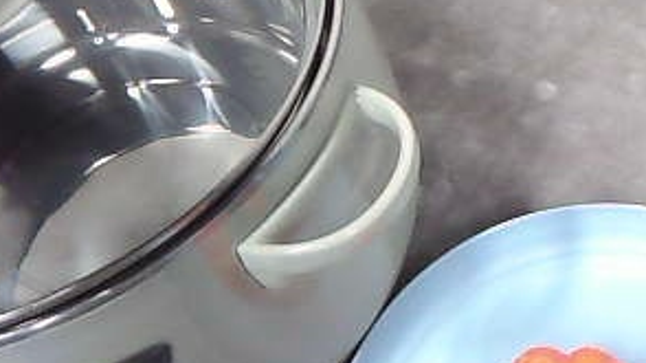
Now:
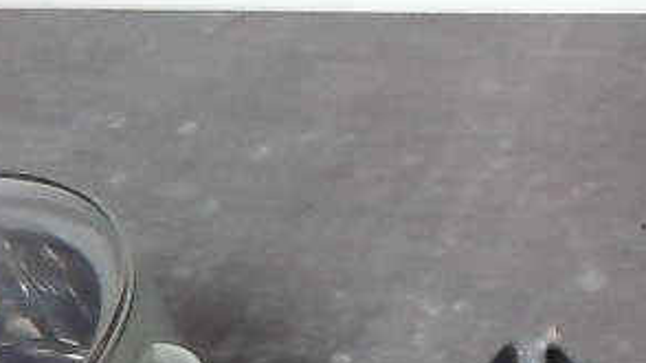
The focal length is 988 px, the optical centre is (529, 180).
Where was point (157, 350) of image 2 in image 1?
[364, 95]
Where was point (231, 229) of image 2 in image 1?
out of view
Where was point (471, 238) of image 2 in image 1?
out of view
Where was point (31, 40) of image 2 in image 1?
out of view
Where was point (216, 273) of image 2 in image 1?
out of view
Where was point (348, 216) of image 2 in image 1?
out of view
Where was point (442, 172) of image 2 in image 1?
out of view
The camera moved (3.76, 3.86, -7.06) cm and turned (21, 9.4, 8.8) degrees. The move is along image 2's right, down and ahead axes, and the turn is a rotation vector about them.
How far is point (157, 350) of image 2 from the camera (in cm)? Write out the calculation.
Same point in image 1: (364, 95)
Lens distortion: small
Without the rotation = (364, 95) rotated by (-21, -9.4, -8.8) degrees = (196, 511)
Parallax in y = 511 - 350 = 161 px
Pixels from centre = 511 - 180 = 331 px
Depth = (focal length × move down - pixels from centre × move ahead) / parallax = (988 × 3.86 - 331 × (-7.06)) / 161 = (3813.68 - (-2336.86)) / 161 = 6150.54 / 161 = 38.2 cm
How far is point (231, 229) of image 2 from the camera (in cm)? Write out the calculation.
Same point in image 1: out of view, so can't triangulate
Depth by eye ≈ 63.5 cm
